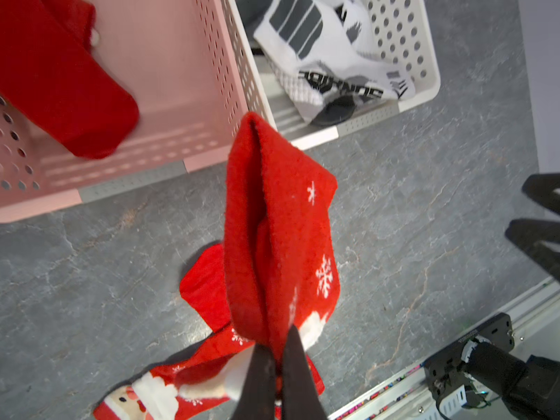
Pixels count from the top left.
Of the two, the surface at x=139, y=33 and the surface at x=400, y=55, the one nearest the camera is the surface at x=139, y=33.
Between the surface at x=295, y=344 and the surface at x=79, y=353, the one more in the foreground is the surface at x=295, y=344.
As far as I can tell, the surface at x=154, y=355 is 27.5 cm from the camera.
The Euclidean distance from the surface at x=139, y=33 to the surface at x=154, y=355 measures 34.0 cm.
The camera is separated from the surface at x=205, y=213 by 28.1 cm.
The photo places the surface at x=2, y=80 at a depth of 18.9 cm.
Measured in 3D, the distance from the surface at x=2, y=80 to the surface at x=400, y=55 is 40.4 cm.
